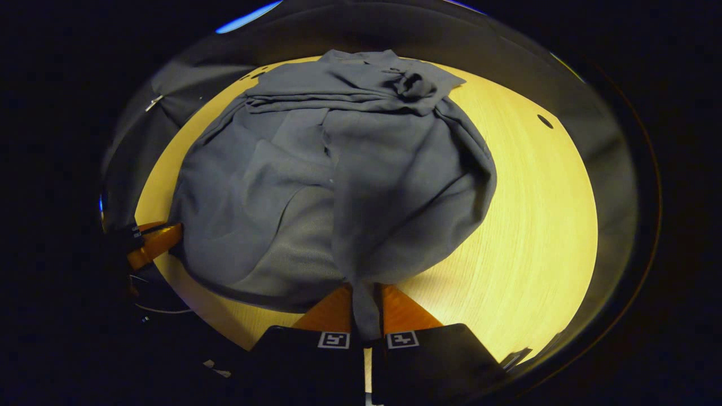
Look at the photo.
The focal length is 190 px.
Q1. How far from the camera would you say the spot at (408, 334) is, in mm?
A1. 63 millimeters

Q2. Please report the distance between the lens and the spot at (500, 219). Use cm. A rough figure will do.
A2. 15 centimeters

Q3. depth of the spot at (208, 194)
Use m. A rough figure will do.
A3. 0.18 meters

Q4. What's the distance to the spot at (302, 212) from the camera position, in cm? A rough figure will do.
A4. 17 centimeters

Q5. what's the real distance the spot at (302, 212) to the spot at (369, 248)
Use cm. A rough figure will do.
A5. 7 centimeters

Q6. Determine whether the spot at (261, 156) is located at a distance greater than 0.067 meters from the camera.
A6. yes

